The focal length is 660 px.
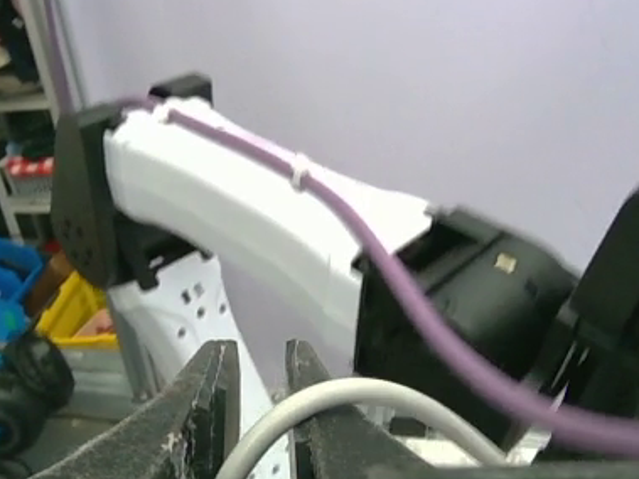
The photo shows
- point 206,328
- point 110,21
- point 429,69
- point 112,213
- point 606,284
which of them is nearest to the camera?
point 606,284

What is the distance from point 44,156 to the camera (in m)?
2.316

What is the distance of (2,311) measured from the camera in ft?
6.868

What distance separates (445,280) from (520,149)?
39.0 centimetres

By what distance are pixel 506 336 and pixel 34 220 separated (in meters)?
2.518

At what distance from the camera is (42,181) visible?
2341 mm

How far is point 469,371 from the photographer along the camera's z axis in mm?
206

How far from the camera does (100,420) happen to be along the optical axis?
30.14 inches

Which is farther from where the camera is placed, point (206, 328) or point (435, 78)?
point (435, 78)

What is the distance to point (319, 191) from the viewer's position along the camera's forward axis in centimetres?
29.5

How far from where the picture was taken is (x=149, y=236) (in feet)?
1.305

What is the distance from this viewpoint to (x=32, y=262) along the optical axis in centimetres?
228.5

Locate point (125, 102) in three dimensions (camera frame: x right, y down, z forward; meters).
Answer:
(-0.106, -0.075, 0.359)

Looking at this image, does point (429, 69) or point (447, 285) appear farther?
point (429, 69)

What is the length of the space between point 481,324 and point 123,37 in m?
0.518

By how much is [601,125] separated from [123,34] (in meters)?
0.442

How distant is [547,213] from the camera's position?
2.054ft

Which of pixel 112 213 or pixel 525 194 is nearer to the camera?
pixel 112 213

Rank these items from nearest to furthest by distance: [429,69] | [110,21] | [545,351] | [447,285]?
[545,351] → [447,285] → [429,69] → [110,21]

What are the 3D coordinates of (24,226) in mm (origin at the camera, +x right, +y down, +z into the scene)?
(-1138, -48, 2491)

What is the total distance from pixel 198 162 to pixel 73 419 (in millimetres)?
566

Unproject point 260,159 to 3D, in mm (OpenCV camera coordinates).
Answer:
(-29, -38, 318)

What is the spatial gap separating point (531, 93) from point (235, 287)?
0.369 meters
